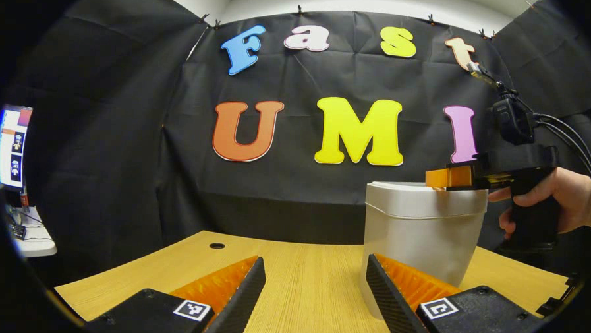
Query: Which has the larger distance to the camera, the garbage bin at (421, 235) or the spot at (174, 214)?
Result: The spot at (174, 214) is deeper.
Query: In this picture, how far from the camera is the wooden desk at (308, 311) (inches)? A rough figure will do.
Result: 12 inches from the camera.
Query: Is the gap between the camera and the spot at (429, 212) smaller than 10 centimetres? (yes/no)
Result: No.
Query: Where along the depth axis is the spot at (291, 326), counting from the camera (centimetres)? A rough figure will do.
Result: 26 centimetres.
